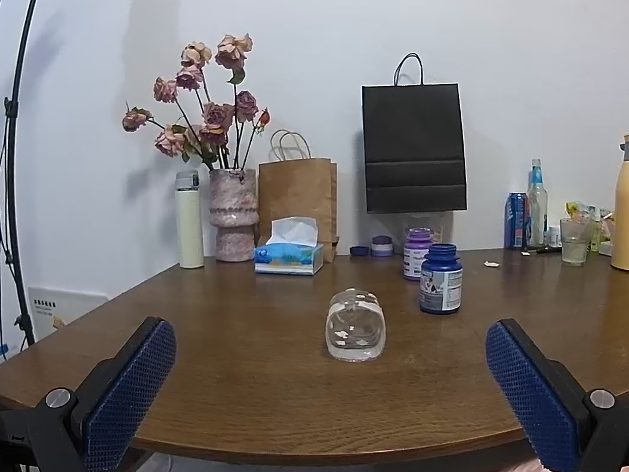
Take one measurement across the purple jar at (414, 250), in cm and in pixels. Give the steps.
True size: about 10.4 cm
Edge pixels: (406, 278), (422, 228)
Size in the image = sqrt((422 - 406)^2 + (278 - 228)^2) = 52 px
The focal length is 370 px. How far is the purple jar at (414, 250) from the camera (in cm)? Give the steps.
Depth = focal length * true size / size in the image = 370 * 10.4 / 52 = 74.0 cm
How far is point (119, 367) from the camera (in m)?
0.08
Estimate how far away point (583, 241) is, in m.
0.71
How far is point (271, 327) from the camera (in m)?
0.48
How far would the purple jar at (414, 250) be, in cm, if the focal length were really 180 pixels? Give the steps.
Depth = focal length * true size / size in the image = 180 * 10.4 / 52 = 36.0 cm
